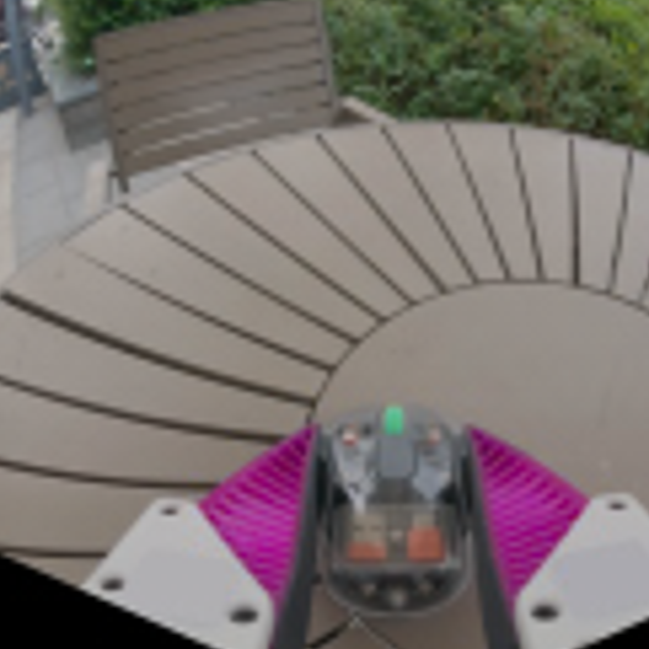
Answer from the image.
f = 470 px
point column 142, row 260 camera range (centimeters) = 34.5
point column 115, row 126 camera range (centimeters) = 80.2
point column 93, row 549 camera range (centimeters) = 18.8
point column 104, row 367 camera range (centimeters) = 27.1
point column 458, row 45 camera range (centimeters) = 194.7
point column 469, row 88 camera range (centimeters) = 185.1
